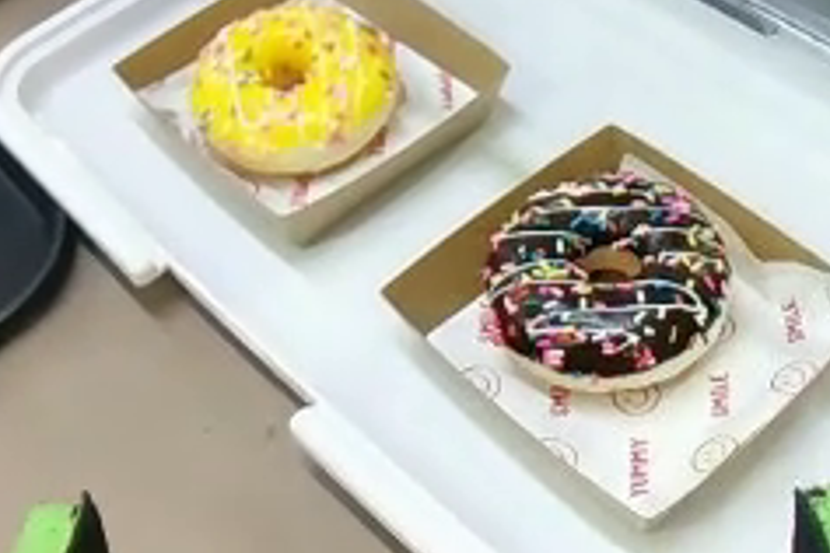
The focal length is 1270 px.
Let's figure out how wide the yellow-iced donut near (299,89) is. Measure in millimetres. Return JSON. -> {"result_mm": 96}
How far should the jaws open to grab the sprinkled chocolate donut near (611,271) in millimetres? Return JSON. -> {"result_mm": 92}
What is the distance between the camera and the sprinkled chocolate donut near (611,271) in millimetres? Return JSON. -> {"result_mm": 487}
